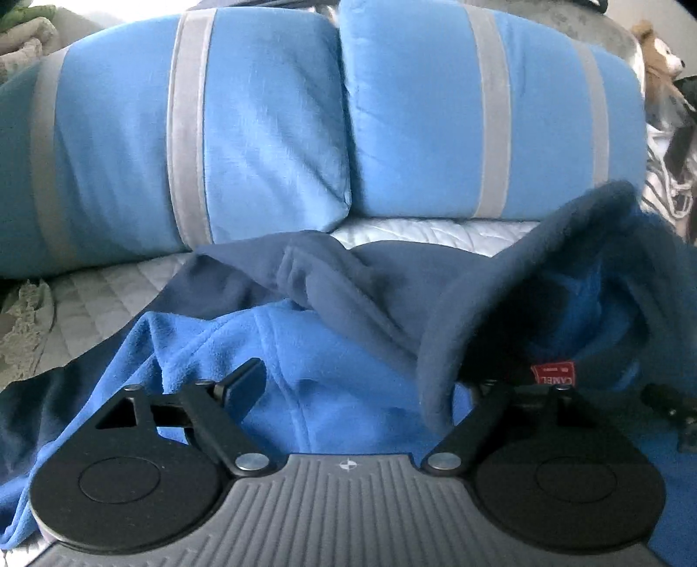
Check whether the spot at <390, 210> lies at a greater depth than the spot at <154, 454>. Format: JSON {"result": true}
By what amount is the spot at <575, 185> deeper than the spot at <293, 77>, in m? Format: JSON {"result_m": 0.090}
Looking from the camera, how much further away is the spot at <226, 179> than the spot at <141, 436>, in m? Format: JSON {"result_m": 0.275}
